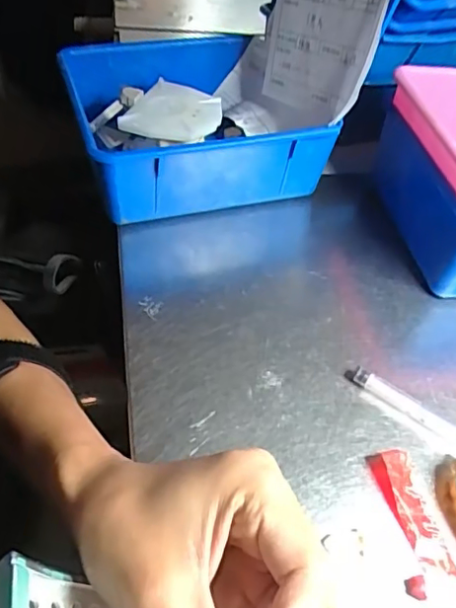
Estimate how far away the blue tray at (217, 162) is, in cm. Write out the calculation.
Edges: (78, 127), (342, 127)
True size: about 20.1 cm
Size in the image = 342 - 78 = 264 px
Focal length: about 560 px
Distance = focal length * true size / size in the image = 560 * 20.1 / 264 = 42.6 cm
